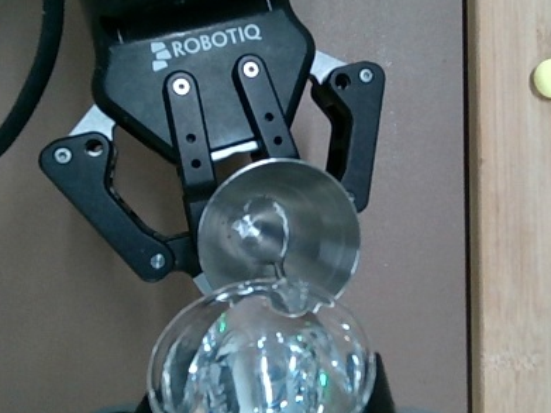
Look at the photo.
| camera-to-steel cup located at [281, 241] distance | 16.3cm |
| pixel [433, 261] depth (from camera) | 30.8cm |
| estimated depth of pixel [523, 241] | 29.2cm |
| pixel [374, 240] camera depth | 30.7cm |
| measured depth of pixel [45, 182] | 30.2cm |
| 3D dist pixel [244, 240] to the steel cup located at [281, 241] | 1.1cm |
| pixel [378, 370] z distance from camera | 14.4cm |
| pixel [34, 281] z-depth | 30.2cm |
